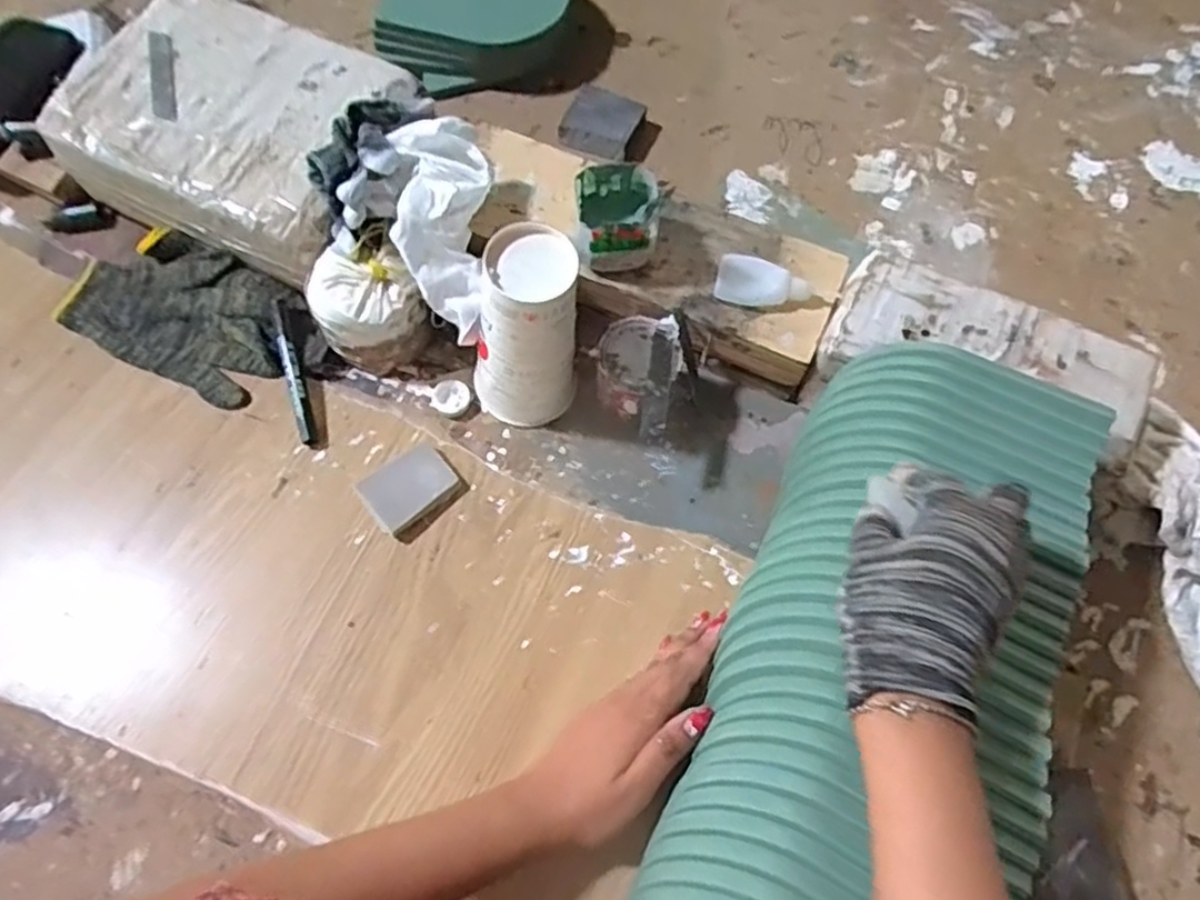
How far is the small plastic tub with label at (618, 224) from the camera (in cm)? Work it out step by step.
Edge pixels: (617, 162), (617, 272)
Real size ≈ 8.4 cm
Size in the image = 272 − 162 = 110 px
Focal length ≈ 760 px
Depth = focal length × real size ÷ size in the image = 760 × 8.4 ÷ 110 = 58.0 cm
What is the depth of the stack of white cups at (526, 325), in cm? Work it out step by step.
Edge pixels: (530, 222), (522, 428)
Real size ≈ 15.3 cm
Size in the image = √((530 − 522)² + (428 − 222)²) = 206 px
Depth = focal length × real size ÷ size in the image = 760 × 15.3 ÷ 206 = 56.4 cm
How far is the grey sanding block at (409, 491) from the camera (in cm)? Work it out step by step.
Edge pixels: (371, 515), (447, 461)
Real size ≈ 7.2 cm
Size in the image = √((447 − 371)² + (515 − 461)²) = 93 px
Depth = focal length × real size ÷ size in the image = 760 × 7.2 ÷ 93 = 58.8 cm
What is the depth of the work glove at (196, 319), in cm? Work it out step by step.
Edge pixels: (81, 275), (282, 373)
Real size ≈ 18.7 cm
Size in the image = √((282 − 81)² + (373 − 275)²) = 224 px
Depth = focal length × real size ÷ size in the image = 760 × 18.7 ÷ 224 = 63.4 cm
